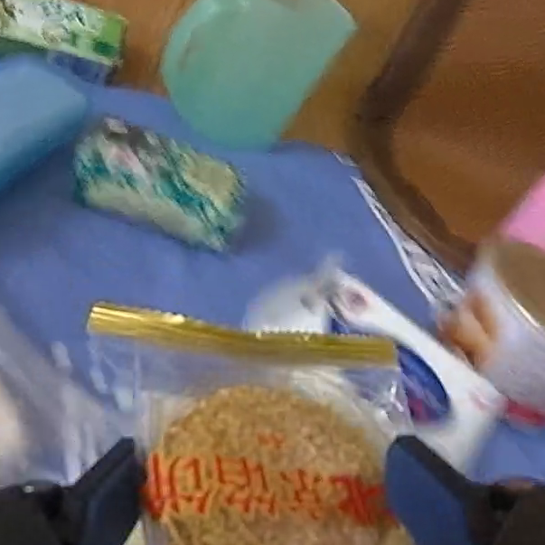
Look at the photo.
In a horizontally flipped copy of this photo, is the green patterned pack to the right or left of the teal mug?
right
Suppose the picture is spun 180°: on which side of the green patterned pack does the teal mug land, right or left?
left
